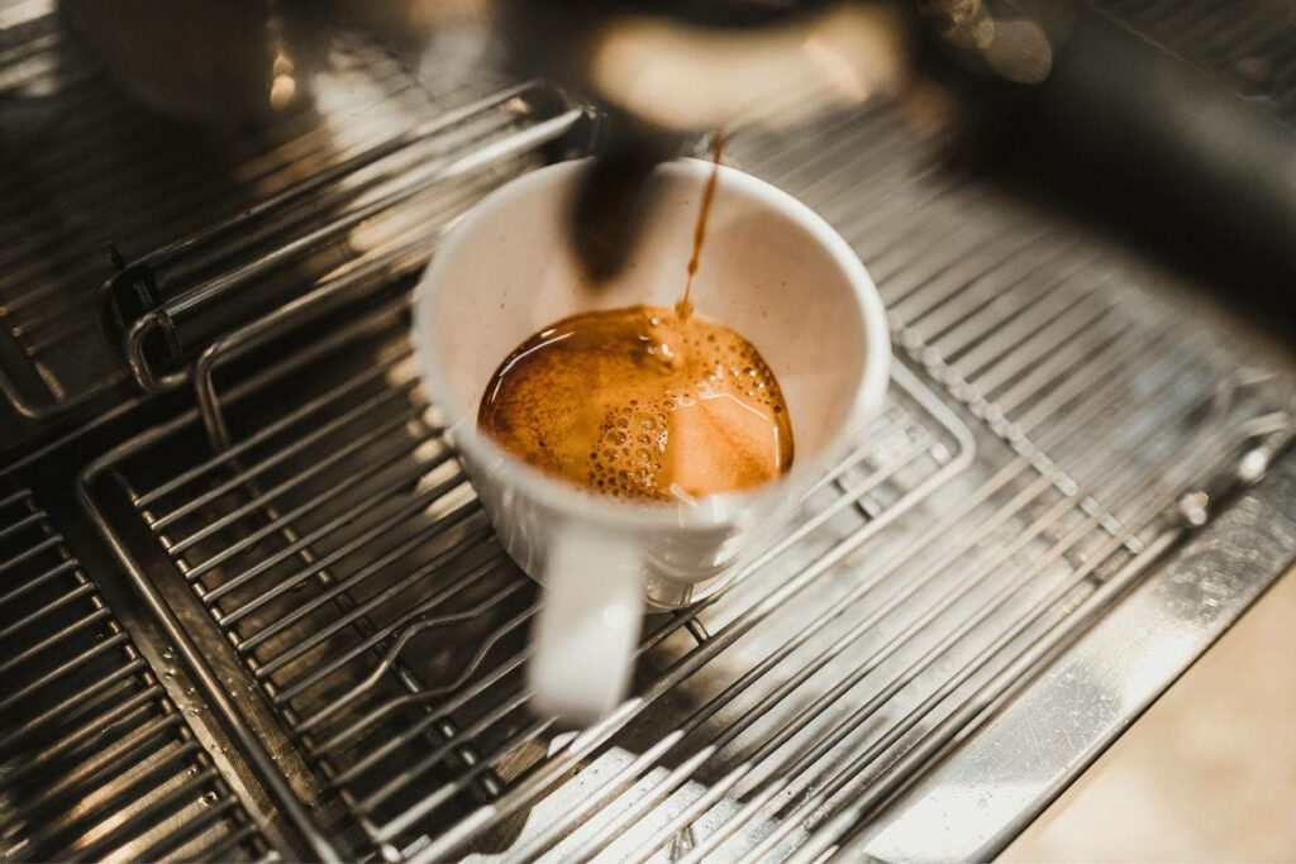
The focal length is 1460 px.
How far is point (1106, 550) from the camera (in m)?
0.271
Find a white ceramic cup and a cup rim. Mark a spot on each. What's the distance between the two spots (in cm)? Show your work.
White ceramic cup: at (729, 287), depth ≈ 26.2 cm
Cup rim: at (648, 510), depth ≈ 23.8 cm
Offset in the image plane ≈ 4.1 cm
Depth offset = 26.2 - 23.8 = 2.4 cm
Distance = √(offset in the image plane² + depth offset²) = √(4.1² + 2.4²) = 4.8 cm
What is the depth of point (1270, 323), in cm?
30.3
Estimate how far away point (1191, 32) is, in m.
0.280
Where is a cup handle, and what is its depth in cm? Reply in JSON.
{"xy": [587, 625], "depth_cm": 25.0}
